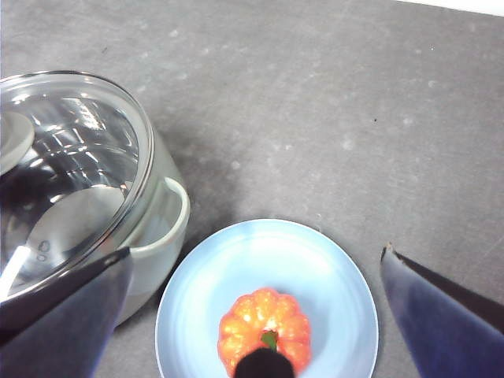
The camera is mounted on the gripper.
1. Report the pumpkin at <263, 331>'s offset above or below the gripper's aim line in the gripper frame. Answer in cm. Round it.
It's 14 cm down.
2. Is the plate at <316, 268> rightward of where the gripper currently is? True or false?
true
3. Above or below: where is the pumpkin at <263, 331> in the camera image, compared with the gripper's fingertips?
In the camera image, the pumpkin at <263, 331> is below the gripper's fingertips.
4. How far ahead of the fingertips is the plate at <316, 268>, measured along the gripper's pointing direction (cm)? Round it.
19 cm from the fingertips.
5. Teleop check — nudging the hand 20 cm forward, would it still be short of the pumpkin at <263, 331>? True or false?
false
